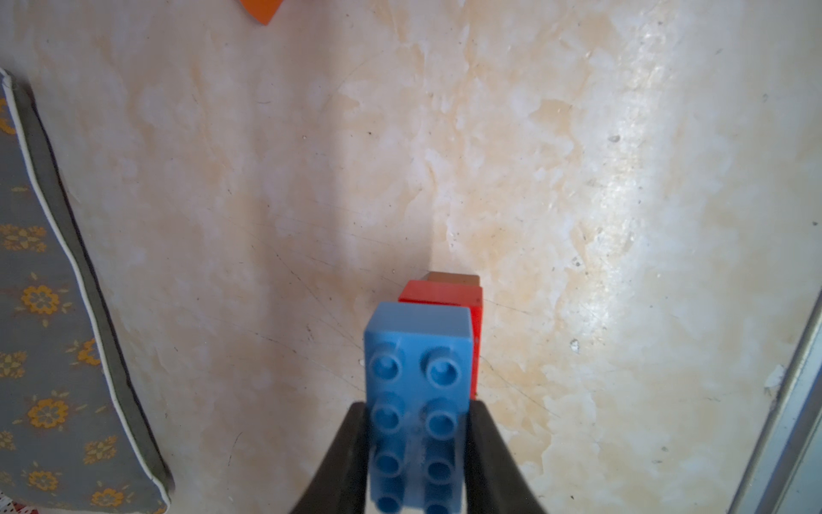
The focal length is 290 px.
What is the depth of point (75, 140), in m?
0.22
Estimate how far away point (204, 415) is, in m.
0.26
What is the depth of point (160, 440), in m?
0.28
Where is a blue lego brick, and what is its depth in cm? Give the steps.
Position in the image: (418, 336)
Endpoints: (369, 408), (468, 408)
Span in pixels = 468 - 369 = 99 px
True span ≈ 2.8 cm
Distance = focal length × true span / span in pixels = 290 × 2.8 / 99 = 8.2 cm
